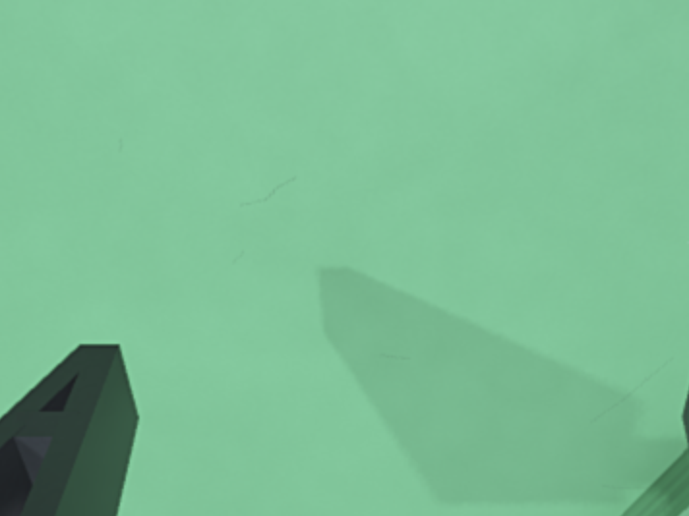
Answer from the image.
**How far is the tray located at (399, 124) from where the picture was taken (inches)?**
5.2 inches.

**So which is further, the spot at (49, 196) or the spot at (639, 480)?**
The spot at (639, 480).

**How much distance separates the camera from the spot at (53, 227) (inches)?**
5.9 inches.

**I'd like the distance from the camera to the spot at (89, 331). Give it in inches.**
6.5 inches.

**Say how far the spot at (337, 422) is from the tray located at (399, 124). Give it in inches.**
2.6 inches.

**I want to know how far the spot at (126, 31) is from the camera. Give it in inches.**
4.9 inches.

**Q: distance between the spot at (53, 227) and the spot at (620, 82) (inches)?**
3.3 inches.

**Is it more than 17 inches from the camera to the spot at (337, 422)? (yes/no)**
No.

